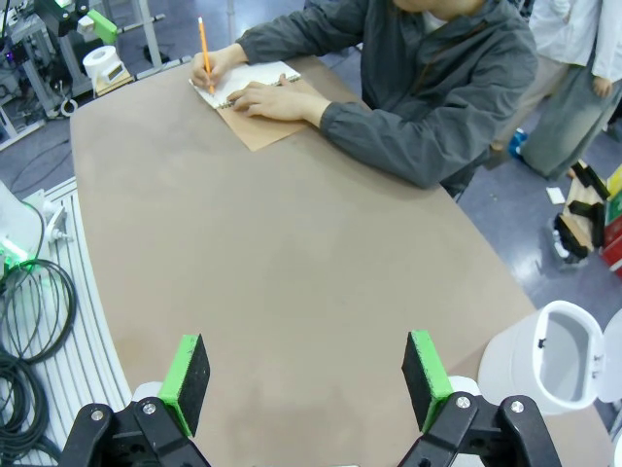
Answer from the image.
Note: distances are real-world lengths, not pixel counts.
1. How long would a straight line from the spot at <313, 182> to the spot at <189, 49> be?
I'd say 240.5 cm.
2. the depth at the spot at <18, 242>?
Depth: 57.1 cm.
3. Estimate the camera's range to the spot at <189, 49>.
About 231.0 cm from the camera.
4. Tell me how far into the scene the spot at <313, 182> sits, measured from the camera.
Looks like 58.5 cm.
